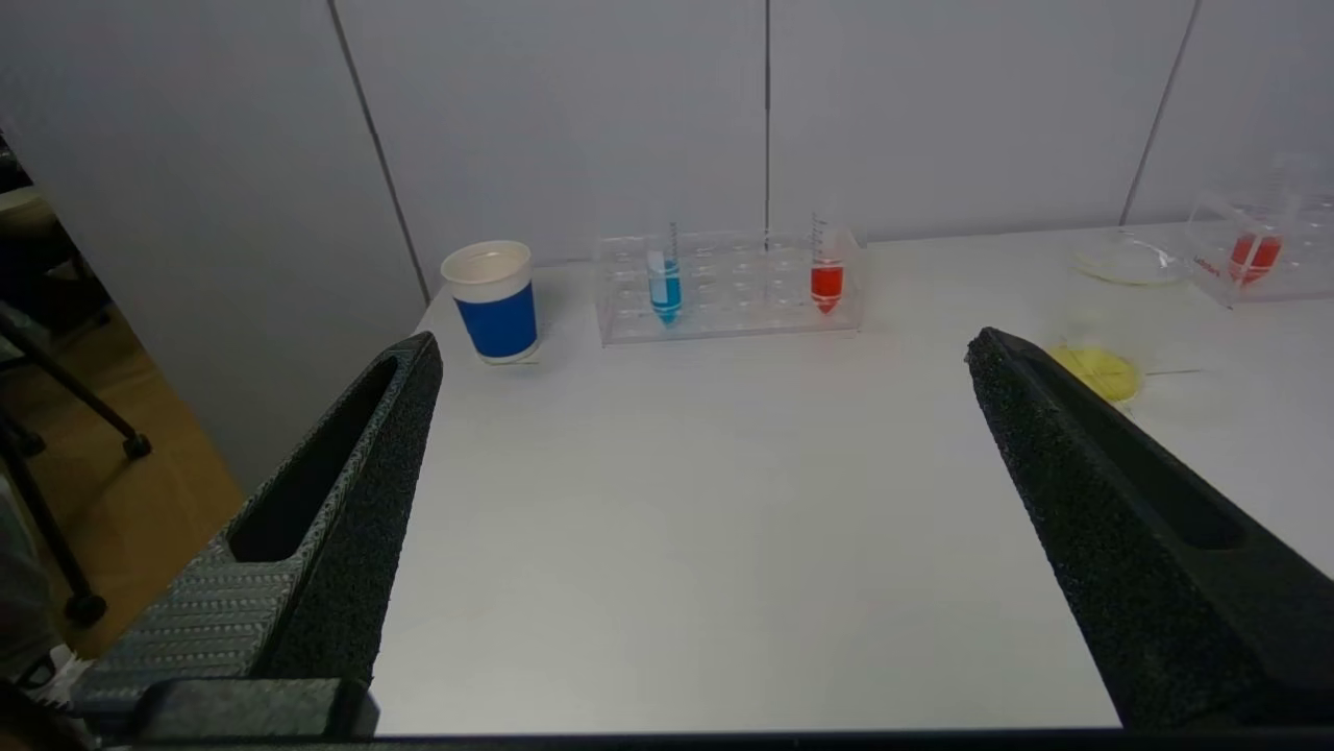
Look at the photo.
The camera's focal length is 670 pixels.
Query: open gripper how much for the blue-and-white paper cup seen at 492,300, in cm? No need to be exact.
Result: 7 cm
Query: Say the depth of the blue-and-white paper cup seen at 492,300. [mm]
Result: 575 mm
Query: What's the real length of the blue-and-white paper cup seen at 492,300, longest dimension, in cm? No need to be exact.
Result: 11 cm
